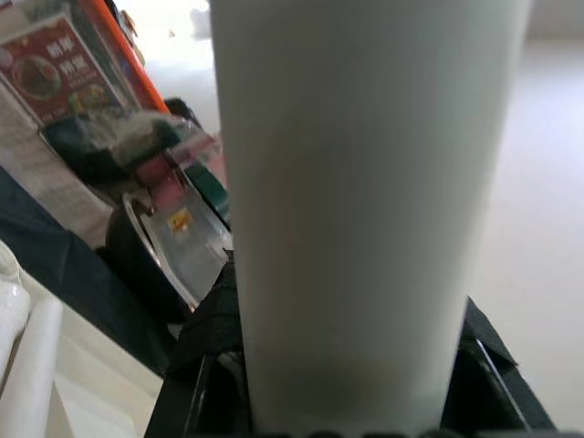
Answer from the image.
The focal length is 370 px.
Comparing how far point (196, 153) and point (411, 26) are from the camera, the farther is point (196, 153).
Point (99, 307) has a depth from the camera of 22.6 inches.
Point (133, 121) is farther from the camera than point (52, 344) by 24.9 inches.
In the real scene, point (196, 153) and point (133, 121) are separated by 8.0 inches, point to point.
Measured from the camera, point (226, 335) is 2.6 inches away.
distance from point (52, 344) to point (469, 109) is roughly 14.6 inches
